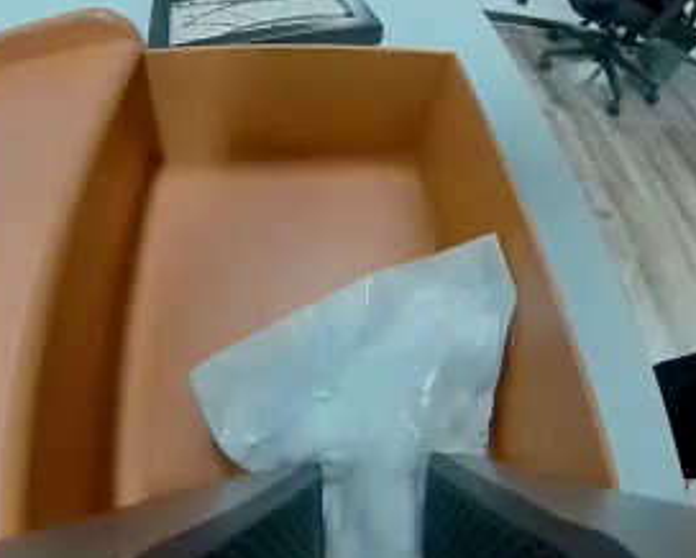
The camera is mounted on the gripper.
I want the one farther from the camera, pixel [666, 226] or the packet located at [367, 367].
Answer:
Pixel [666, 226].
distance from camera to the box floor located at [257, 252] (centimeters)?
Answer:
Around 15.1cm.
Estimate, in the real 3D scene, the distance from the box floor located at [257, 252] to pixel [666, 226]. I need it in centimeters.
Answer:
Roughly 152.1cm.
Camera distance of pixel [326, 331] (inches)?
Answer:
That's 4.4in.
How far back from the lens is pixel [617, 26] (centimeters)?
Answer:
Around 130.3cm.
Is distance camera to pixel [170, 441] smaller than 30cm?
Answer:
yes
